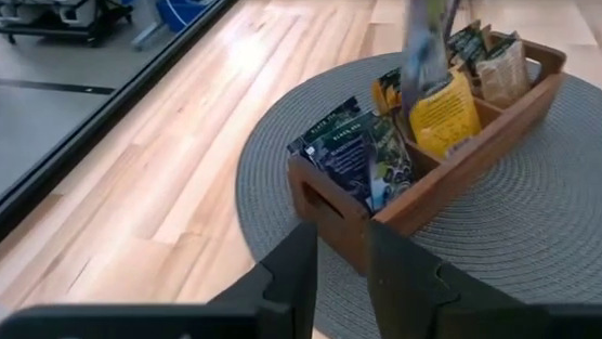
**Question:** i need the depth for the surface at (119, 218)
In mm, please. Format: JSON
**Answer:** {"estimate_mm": 304}

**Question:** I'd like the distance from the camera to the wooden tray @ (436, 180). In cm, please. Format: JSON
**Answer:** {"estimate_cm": 22.7}

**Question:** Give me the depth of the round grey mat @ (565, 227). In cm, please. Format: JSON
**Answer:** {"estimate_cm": 24.4}

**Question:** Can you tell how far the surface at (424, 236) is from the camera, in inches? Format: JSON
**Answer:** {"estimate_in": 10.0}

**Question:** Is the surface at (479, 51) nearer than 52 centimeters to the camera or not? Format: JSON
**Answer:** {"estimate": true}

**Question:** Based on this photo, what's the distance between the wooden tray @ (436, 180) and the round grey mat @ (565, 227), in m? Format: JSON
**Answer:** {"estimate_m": 0.109}

